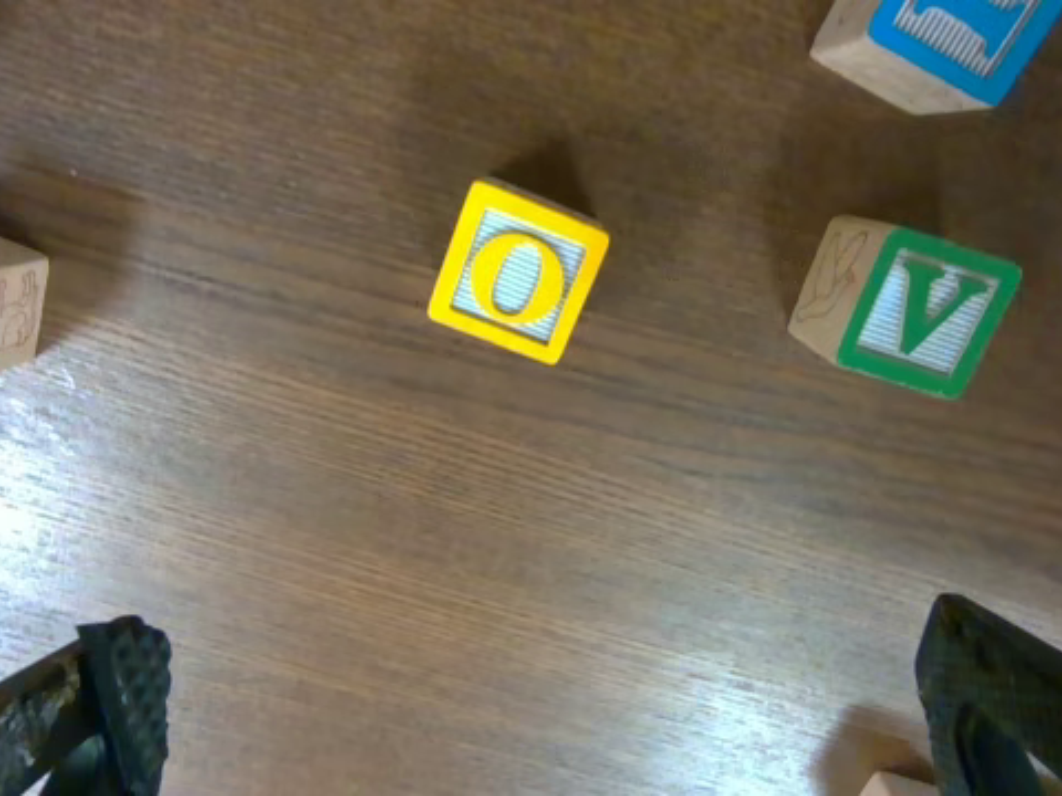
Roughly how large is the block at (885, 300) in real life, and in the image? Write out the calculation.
Real span: about 4.0 cm
Edge pixels: (809, 276), (992, 335)
Apparent span = sqrt((992 - 809)^2 + (335 - 276)^2) = 192 px
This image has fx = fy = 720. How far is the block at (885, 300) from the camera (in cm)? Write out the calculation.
Depth = focal length * real span / apparent span = 720 * 4.0 / 192 = 15.0 cm
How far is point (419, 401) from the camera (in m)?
0.191
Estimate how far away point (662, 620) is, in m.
0.210
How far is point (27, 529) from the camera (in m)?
0.207
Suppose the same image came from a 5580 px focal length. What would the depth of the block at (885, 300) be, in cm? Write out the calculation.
Depth = focal length * real span / apparent span = 5580 * 4.0 / 192 = 116.2 cm
